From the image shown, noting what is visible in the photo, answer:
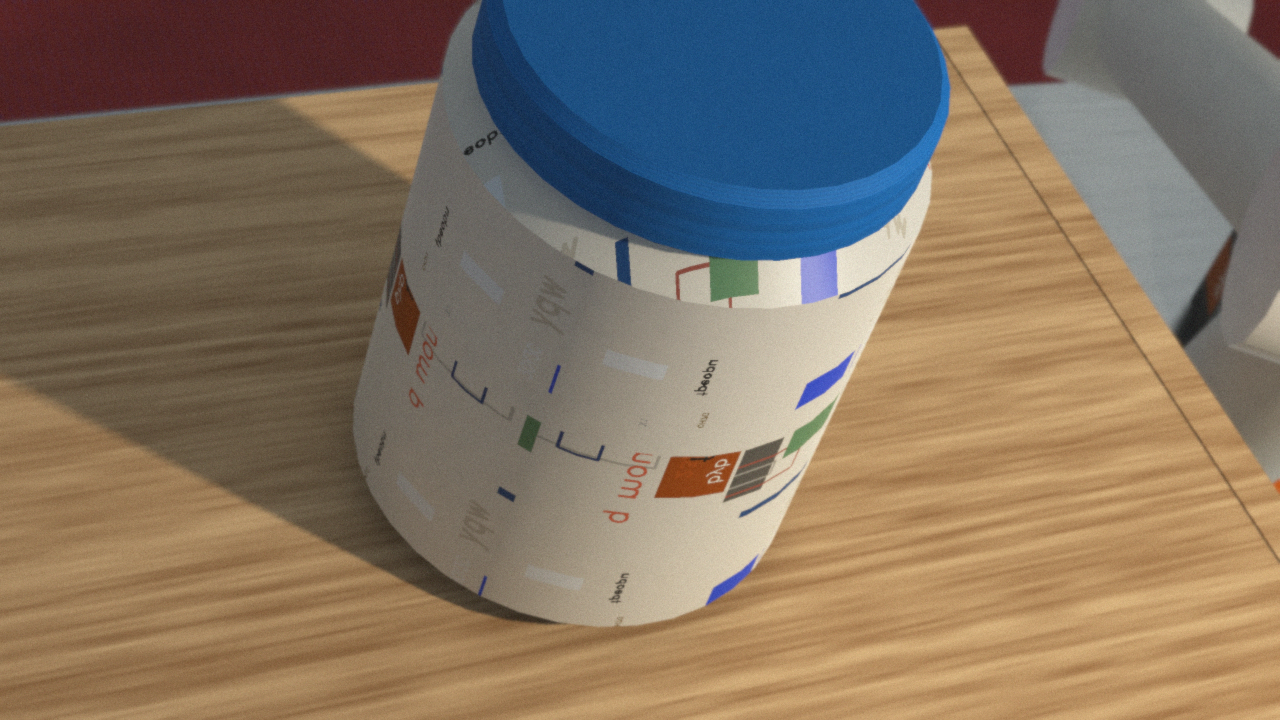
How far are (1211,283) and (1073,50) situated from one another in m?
0.162

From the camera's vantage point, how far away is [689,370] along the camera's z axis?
0.392 metres

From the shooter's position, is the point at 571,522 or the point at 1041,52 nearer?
the point at 571,522

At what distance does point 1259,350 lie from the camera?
70.5 cm

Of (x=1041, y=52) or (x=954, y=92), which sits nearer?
(x=954, y=92)

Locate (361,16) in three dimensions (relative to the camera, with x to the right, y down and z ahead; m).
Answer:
(-0.239, -0.295, 2.201)

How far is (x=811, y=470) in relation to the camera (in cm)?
48.5

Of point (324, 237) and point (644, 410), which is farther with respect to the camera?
point (324, 237)

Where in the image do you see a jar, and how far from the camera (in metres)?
(639, 287), 0.379 metres

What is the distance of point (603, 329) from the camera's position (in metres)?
0.387

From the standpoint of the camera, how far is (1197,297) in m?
1.237

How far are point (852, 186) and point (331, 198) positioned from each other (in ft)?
0.506

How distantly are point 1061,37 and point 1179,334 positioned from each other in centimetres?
17.4

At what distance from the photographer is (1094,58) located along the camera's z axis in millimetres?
1124

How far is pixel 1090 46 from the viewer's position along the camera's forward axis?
1.121 m

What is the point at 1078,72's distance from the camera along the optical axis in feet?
3.722

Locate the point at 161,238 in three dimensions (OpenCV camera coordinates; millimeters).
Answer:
(-90, -23, 483)

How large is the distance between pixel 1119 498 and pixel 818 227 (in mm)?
148
